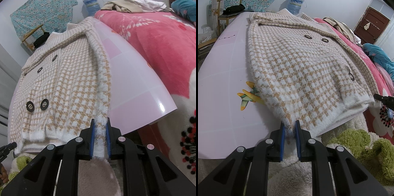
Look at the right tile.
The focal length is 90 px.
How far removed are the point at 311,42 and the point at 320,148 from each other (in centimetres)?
28.2

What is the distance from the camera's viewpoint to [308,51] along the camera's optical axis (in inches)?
7.72

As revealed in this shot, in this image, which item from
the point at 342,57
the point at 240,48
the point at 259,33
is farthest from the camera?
the point at 342,57

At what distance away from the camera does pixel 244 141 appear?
3.92 inches

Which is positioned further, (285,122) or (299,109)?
(299,109)

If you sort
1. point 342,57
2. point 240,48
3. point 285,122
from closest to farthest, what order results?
point 285,122 → point 240,48 → point 342,57

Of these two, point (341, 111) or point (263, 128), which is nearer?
point (263, 128)

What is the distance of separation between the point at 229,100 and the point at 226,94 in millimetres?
11

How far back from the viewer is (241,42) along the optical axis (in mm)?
177

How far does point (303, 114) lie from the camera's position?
0.441ft

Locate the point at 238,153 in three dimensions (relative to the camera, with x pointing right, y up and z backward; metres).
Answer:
(-0.046, -0.045, -0.054)

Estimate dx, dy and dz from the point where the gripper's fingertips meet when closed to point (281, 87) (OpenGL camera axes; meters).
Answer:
(-0.010, 0.056, -0.008)

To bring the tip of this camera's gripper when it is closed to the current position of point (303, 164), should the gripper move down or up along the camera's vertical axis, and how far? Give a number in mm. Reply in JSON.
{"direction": "down", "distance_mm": 52}

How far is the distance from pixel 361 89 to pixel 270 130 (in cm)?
24.6

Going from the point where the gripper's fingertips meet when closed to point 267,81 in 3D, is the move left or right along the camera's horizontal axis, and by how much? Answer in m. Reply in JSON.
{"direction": "left", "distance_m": 0.029}

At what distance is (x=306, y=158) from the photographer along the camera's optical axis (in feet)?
0.21

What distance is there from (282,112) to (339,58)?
9.89 inches

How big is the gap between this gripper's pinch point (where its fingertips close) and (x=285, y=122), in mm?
21

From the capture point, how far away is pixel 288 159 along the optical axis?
0.352ft

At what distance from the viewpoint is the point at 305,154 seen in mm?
64

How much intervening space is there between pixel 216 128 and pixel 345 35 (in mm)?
833

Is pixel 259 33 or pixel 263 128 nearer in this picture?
pixel 263 128

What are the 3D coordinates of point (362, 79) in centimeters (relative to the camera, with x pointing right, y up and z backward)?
(23.0, 6.4, -25.6)

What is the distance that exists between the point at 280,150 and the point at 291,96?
3.23 inches

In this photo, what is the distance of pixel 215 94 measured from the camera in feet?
0.36

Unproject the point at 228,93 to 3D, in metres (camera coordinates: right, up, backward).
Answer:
(-0.105, 0.009, -0.118)

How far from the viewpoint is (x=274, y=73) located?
14.6cm
